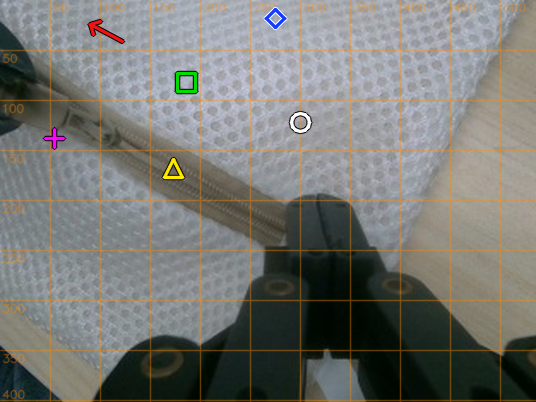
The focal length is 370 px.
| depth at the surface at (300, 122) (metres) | 0.11 |
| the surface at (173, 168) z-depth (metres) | 0.11 |
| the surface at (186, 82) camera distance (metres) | 0.12 |
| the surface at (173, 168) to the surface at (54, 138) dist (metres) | 0.04 |
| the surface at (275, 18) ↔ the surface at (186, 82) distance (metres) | 0.03 |
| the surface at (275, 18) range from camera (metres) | 0.12 |
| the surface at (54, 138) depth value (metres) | 0.12 |
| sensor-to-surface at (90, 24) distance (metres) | 0.12 |
